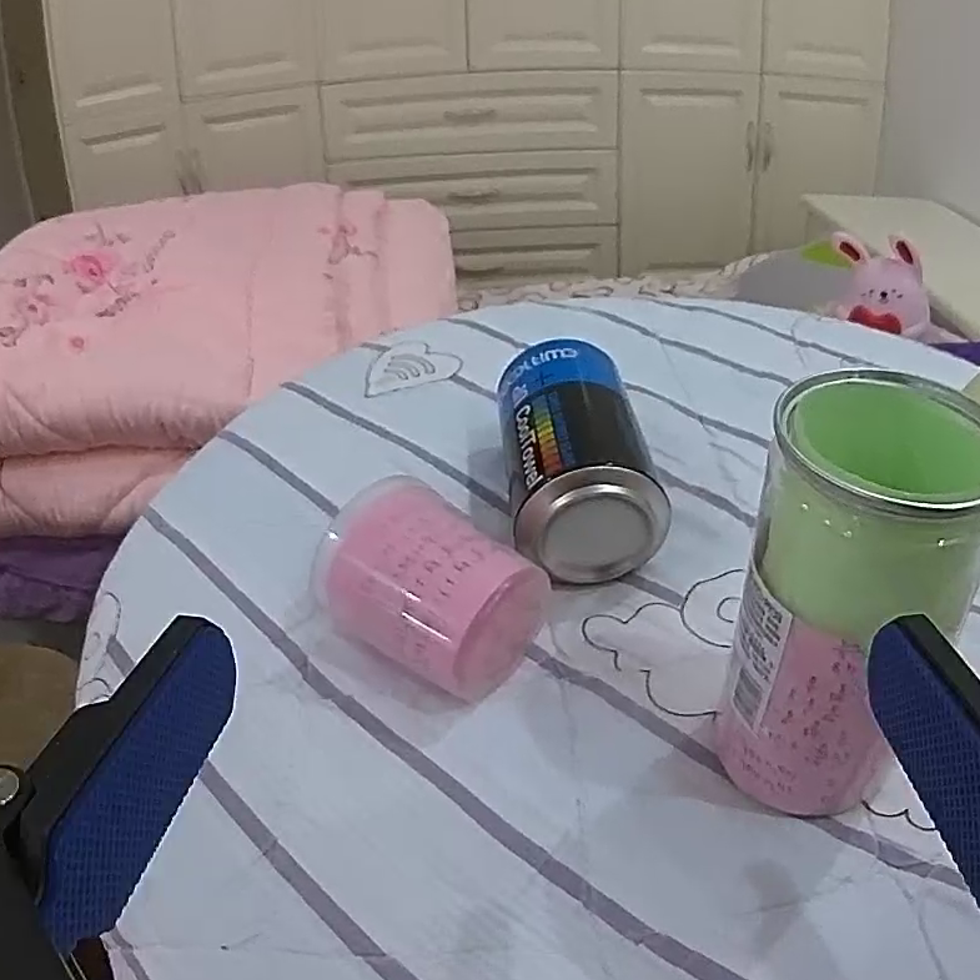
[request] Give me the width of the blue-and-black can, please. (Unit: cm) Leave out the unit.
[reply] 5.7
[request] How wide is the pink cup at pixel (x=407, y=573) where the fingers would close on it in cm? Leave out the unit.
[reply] 5.7
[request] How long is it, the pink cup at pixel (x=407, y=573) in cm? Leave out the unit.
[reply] 8.2
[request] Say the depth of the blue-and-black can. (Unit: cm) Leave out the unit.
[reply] 29.5
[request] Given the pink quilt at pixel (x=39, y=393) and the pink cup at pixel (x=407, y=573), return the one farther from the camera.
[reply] pink quilt
